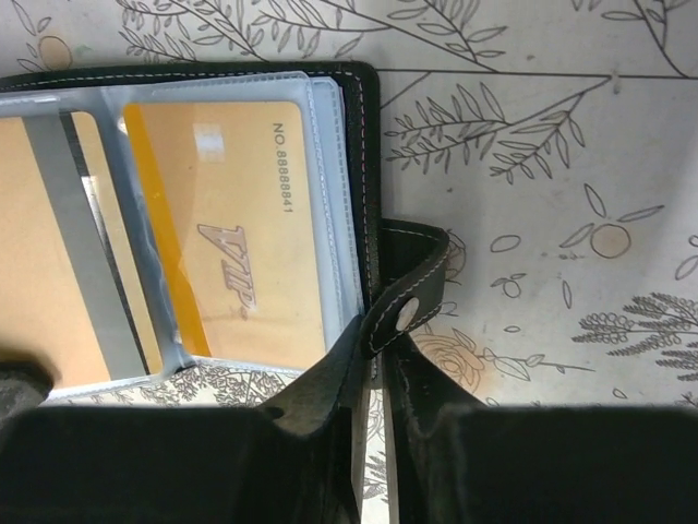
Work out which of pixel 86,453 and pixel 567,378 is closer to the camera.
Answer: That would be pixel 86,453.
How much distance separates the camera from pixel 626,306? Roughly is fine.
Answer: 0.12 m or so.
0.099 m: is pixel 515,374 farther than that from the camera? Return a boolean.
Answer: true
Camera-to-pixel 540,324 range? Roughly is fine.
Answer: 0.13 m, roughly.
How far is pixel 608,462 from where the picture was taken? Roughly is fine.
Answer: I'd estimate 0.03 m.
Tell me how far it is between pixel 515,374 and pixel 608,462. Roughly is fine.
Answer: That's roughly 0.12 m.
